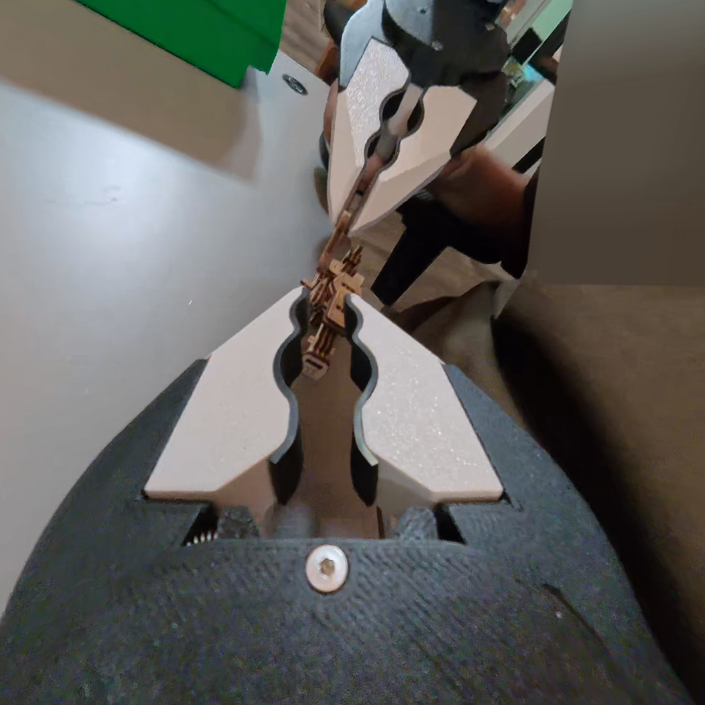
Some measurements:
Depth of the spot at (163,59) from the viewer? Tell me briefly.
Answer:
The camera is 260 millimeters from the spot at (163,59).
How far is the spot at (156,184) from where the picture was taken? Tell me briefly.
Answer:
Around 195 millimeters.
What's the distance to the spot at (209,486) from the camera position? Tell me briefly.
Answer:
That's 65 millimeters.
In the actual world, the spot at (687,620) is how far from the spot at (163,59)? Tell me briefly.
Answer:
Just about 441 millimeters.
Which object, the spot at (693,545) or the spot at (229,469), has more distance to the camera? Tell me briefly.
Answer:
That would be the spot at (693,545).
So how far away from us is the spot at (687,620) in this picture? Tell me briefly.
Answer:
Maybe 130 millimeters.
